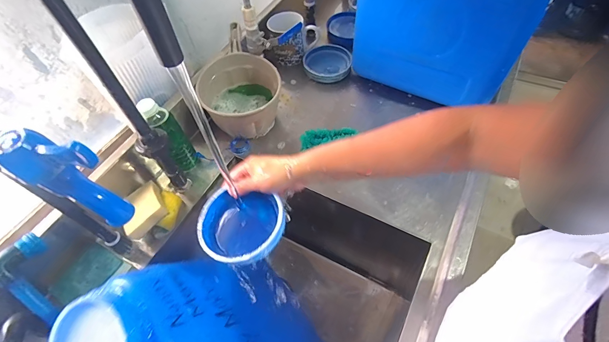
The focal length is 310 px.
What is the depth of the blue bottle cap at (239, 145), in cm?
66.9
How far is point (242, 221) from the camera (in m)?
0.422
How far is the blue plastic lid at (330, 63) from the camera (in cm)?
79.0
